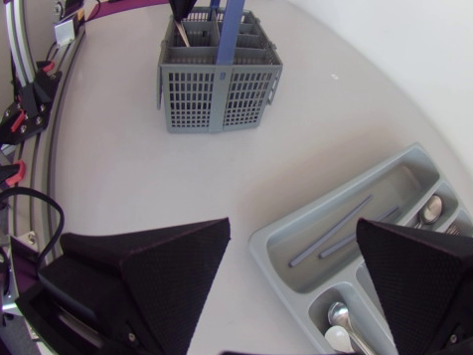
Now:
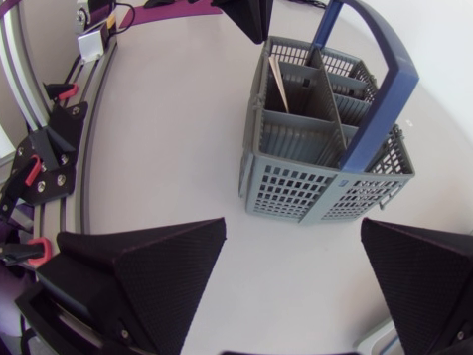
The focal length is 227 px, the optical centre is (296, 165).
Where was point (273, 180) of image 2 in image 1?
[177, 87]
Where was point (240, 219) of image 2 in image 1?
[165, 139]
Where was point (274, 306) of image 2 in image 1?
[182, 201]
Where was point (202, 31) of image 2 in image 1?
[154, 17]
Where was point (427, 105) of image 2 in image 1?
[359, 64]
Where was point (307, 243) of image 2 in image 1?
[215, 153]
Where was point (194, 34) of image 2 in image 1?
[147, 20]
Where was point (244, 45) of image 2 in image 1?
hidden
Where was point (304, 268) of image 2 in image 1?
[210, 172]
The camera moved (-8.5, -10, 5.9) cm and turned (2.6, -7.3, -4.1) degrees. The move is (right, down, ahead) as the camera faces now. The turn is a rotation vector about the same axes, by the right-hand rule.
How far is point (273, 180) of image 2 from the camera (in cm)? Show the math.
Match in image 1: (177, 87)
Lens distortion: too large to triangulate
Depth ≈ 18.8 cm
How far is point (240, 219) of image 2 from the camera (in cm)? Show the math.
Match in image 1: (165, 139)
Lens distortion: too large to triangulate
Depth ≈ 24.8 cm
